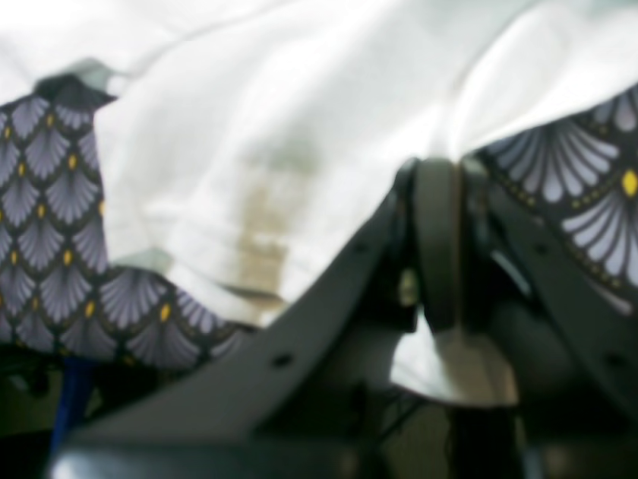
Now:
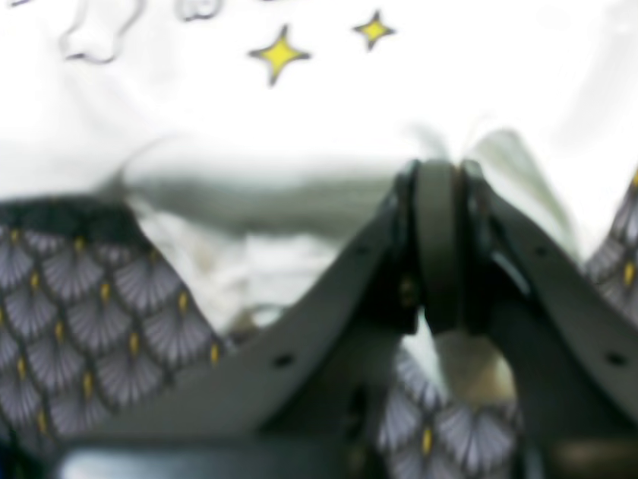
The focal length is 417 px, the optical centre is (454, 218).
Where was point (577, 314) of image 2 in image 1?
on the gripper
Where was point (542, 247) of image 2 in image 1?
on the gripper
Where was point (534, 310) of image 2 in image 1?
on the gripper
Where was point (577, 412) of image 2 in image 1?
on the gripper
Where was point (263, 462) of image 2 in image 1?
on the gripper
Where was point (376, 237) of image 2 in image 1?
on the gripper
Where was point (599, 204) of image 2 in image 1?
out of view
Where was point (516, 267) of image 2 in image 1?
on the gripper
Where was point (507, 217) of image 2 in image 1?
on the gripper
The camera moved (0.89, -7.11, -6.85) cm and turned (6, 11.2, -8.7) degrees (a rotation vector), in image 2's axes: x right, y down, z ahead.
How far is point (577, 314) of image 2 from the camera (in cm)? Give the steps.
In image 1: it moves with the camera, so can't triangulate
Estimated depth ≈ 6.6 cm
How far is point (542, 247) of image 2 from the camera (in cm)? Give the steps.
In image 1: it moves with the camera, so can't triangulate
Estimated depth ≈ 8.3 cm
